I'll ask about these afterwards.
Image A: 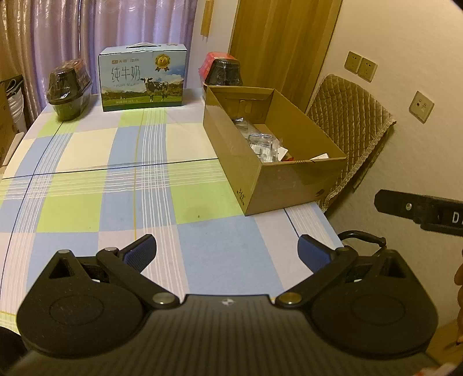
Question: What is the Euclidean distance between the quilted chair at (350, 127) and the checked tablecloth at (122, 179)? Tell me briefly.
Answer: The distance is about 851 mm.

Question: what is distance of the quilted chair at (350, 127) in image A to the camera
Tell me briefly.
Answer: It's 778 mm away.

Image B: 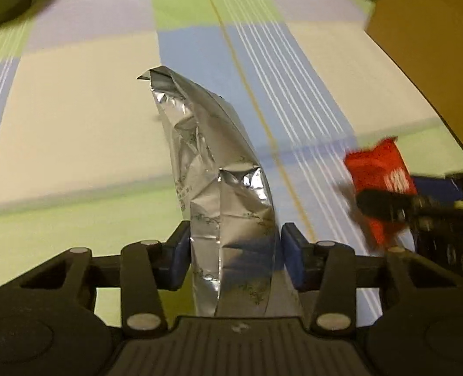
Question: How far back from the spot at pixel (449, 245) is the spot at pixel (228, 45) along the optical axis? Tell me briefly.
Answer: 183 mm farther.

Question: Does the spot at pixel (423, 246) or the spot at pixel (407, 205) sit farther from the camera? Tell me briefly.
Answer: Probably the spot at pixel (407, 205).

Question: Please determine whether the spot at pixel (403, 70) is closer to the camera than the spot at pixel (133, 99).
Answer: No

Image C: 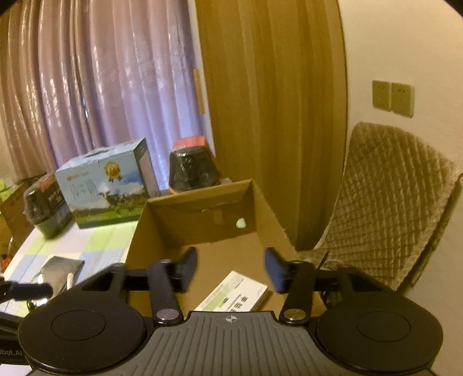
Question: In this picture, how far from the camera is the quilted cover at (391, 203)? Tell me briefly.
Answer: 480 mm.

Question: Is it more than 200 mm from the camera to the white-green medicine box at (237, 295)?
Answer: Yes

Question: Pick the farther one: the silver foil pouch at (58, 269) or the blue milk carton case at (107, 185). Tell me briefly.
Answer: The more distant is the blue milk carton case.

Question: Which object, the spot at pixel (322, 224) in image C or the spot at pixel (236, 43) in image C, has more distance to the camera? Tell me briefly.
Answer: That would be the spot at pixel (322, 224) in image C.

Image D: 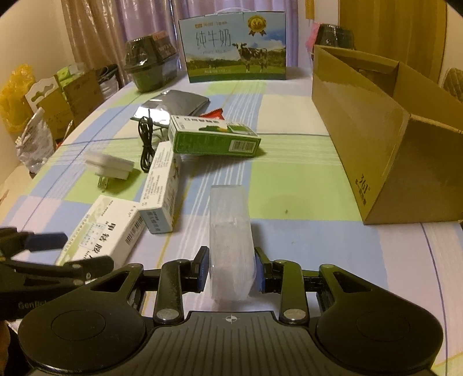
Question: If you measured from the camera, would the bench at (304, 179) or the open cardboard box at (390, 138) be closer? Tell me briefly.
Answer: It looks like the open cardboard box is nearer.

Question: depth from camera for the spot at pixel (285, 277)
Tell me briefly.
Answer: Looks like 82 mm.

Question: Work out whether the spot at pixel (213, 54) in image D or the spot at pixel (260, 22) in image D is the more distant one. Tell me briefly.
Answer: The spot at pixel (213, 54) in image D is the farther one.

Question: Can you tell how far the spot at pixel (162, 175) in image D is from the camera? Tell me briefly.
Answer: The spot at pixel (162, 175) in image D sits about 230 mm away.

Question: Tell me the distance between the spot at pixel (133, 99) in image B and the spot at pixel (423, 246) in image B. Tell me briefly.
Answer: Roughly 229 mm.

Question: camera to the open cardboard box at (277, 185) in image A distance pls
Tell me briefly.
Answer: I'd estimate 378 mm.

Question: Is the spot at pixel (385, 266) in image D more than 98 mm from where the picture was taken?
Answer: Yes

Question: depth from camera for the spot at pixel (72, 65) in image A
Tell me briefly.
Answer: Approximately 474 mm.

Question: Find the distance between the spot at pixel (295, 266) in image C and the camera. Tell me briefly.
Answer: Its depth is about 95 mm.

